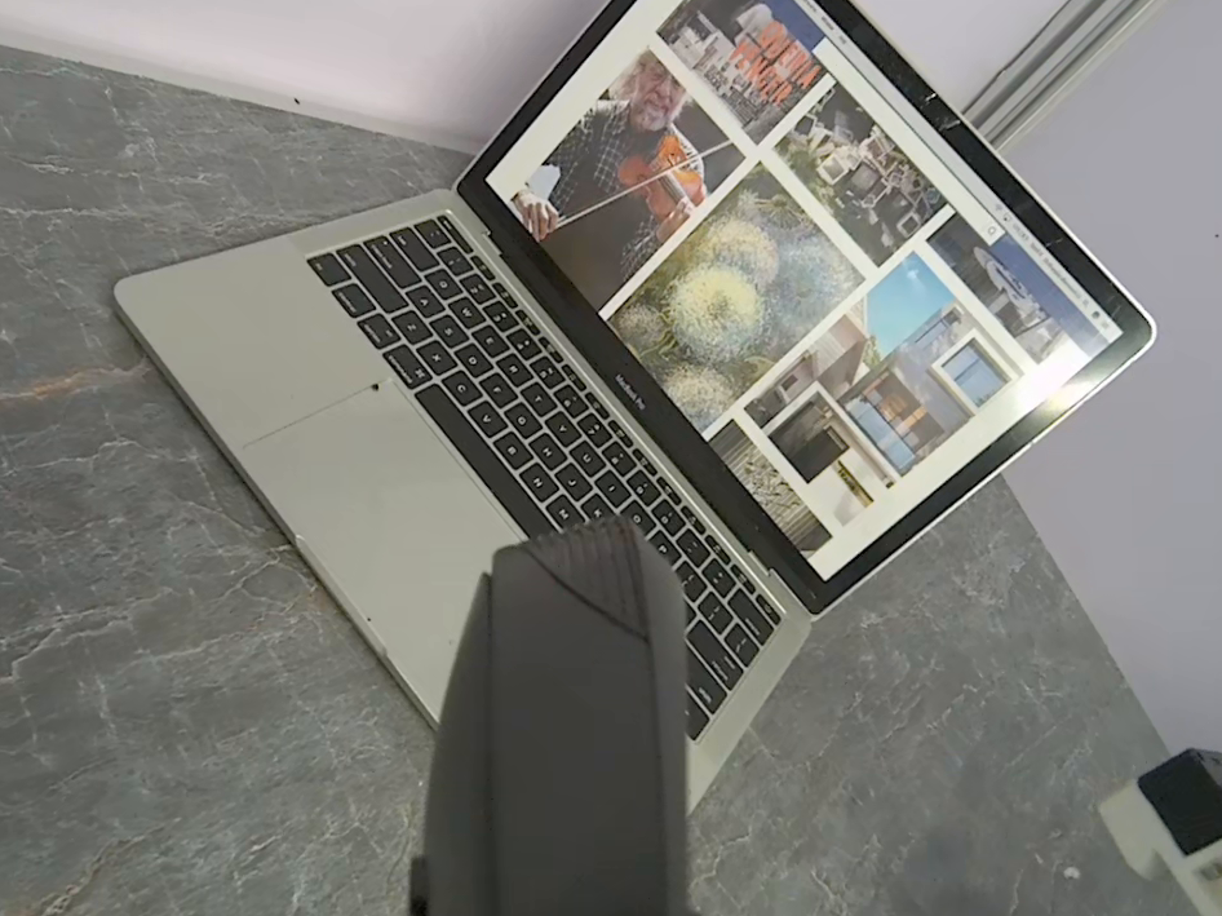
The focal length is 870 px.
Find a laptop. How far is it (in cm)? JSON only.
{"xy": [739, 312], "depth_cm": 46.2}
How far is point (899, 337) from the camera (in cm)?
44.0
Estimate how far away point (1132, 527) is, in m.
0.651
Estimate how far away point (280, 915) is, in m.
0.276
